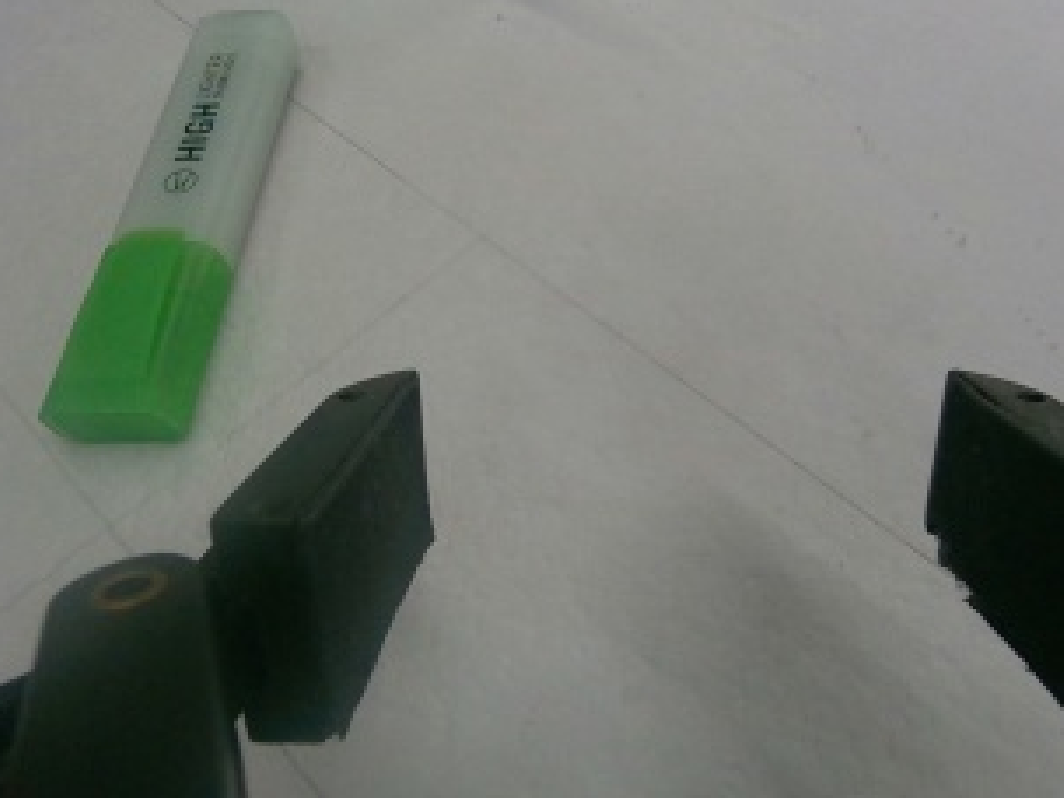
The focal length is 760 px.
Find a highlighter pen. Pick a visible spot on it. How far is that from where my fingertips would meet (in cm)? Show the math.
Where the fingertips would meet: at (671, 421), depth ≈ 11.2 cm
Highlighter pen: at (131, 372), depth ≈ 13.9 cm
Ahead = object depth - fingertip depth = 13.9 - 11.2 = 2.7 cm
Right of the fingertips ≈ -9.7 cm
Down from the fingertips ≈ -0.7 cm
Distance = √(ahead² + right² + down²) = √(2.7² + (-9.7)² + (-0.7)²) = 10.1 cm
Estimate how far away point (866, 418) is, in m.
0.150
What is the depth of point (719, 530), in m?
0.137
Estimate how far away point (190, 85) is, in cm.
18.0
